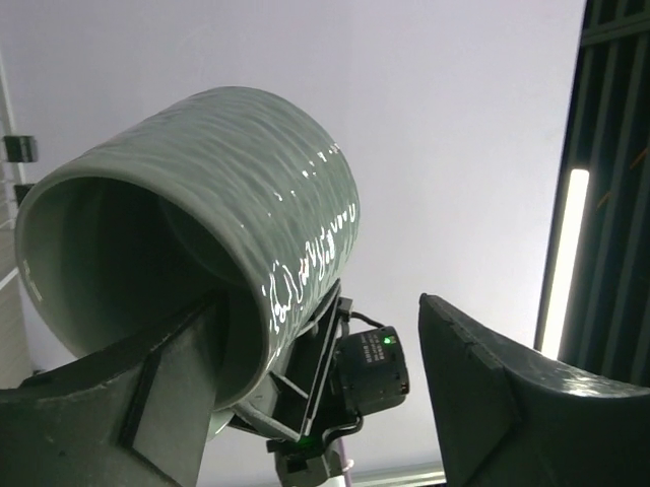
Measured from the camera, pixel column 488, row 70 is seventy-two centimetres away.
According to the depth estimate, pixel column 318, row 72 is sixty-eight centimetres from the camera.
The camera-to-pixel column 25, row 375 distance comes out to sixty-six centimetres.
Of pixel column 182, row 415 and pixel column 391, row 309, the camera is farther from pixel column 391, row 309.
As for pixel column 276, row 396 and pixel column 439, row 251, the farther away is pixel column 439, row 251.
